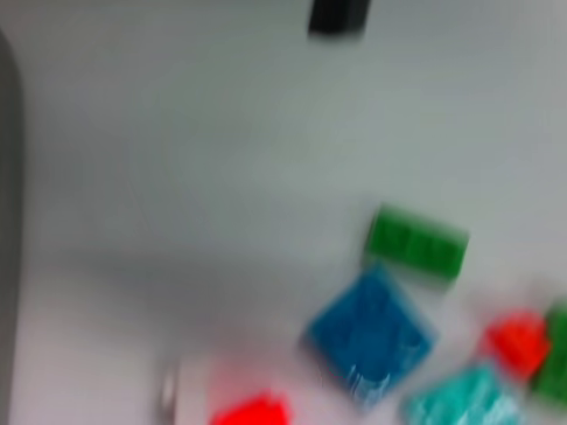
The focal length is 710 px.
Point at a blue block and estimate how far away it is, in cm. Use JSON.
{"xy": [372, 338], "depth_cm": 23.4}
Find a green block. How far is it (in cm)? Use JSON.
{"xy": [419, 243], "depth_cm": 24.3}
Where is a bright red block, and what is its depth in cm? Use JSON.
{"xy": [516, 340], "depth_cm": 23.5}
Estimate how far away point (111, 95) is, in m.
0.261
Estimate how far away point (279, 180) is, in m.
0.256
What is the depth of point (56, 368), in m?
0.235
